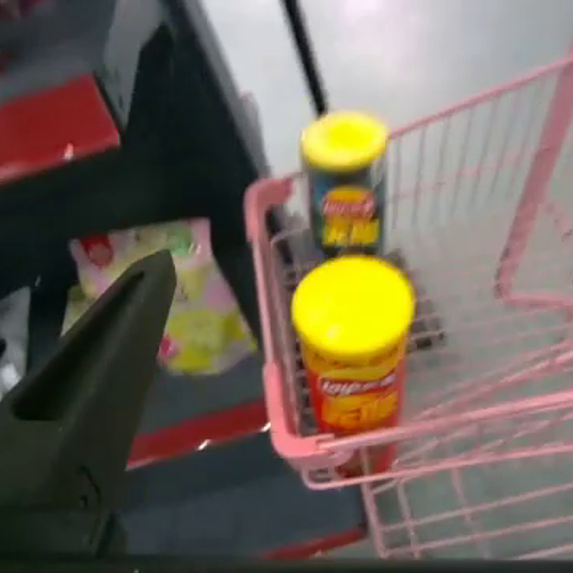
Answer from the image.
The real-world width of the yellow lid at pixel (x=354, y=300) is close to 6.8 cm.
